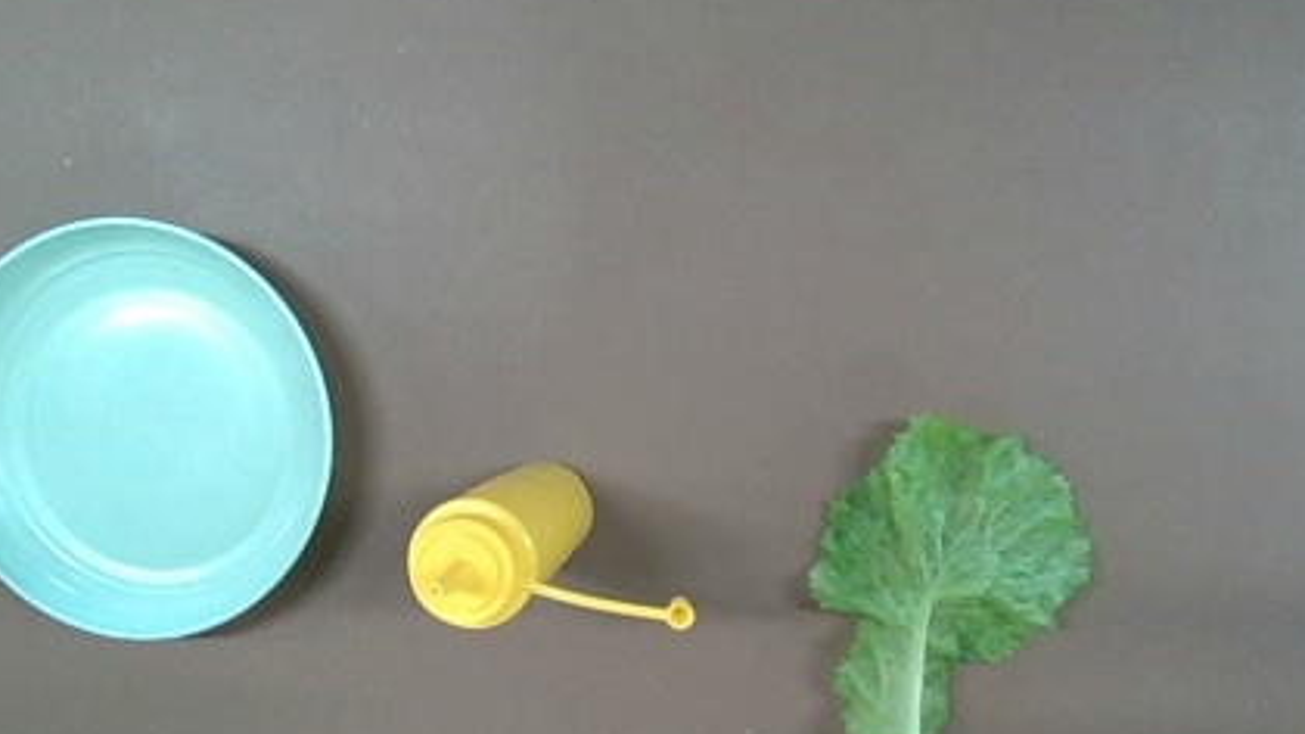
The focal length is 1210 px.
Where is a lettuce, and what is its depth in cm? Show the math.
Pixel: (943, 567)
Edges: (842, 702), (1030, 447)
Span in pixels = √((1030 - 842)² + (702 - 447)²) = 317 px
Real span ≈ 14.3 cm
Depth = focal length × real span / span in pixels = 1210 × 14.3 / 317 = 54.6 cm
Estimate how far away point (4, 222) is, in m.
0.58
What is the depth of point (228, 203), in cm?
56.9
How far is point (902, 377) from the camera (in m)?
0.55
